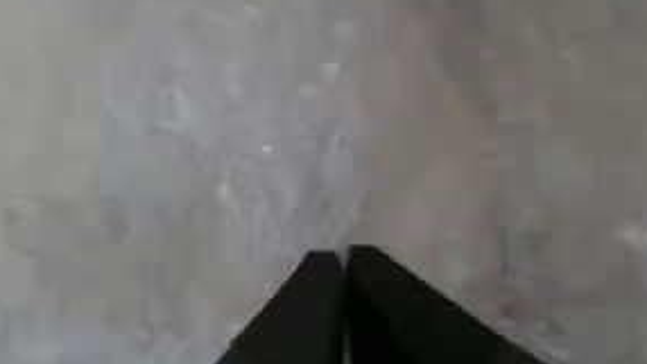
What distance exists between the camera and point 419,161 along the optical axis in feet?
0.416

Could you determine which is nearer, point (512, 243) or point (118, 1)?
point (512, 243)

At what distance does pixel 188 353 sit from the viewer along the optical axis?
0.411 ft

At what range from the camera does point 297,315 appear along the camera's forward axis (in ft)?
0.266

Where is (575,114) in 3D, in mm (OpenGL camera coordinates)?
(42, 11, -125)

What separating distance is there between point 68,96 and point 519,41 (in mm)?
86

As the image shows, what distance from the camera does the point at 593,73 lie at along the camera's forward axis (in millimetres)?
126

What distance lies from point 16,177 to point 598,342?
108 millimetres

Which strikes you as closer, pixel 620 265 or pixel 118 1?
pixel 620 265

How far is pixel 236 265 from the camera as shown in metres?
0.128

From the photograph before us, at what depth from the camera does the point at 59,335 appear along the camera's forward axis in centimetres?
13.0

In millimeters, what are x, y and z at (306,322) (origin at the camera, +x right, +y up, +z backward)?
(-2, -15, -80)

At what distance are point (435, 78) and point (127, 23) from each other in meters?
0.062

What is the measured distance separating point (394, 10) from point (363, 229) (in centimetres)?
4.1

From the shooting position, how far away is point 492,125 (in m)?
0.126

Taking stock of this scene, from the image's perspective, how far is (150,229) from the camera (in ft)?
0.433

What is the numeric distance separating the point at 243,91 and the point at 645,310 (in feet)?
0.252

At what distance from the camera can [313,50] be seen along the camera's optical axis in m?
0.135

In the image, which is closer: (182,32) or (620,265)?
(620,265)

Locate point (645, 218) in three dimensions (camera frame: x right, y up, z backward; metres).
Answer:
(0.051, -0.006, -0.119)

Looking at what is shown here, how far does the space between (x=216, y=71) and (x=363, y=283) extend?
2.43 inches
